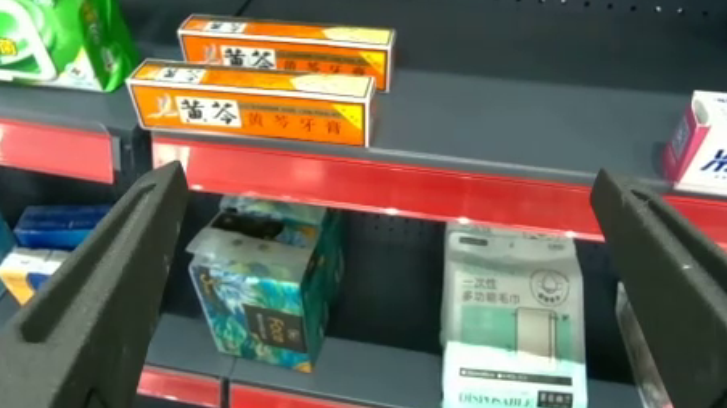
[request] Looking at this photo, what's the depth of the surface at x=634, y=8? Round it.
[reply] 57 cm.
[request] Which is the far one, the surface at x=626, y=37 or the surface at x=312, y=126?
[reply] I think the surface at x=626, y=37.
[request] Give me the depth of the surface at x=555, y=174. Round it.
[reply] Close to 38 cm.
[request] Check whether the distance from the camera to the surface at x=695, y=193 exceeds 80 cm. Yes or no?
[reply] No
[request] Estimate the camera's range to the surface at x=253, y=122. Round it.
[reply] Maybe 40 cm.
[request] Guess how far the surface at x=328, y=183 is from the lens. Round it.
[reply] It's 40 cm away.
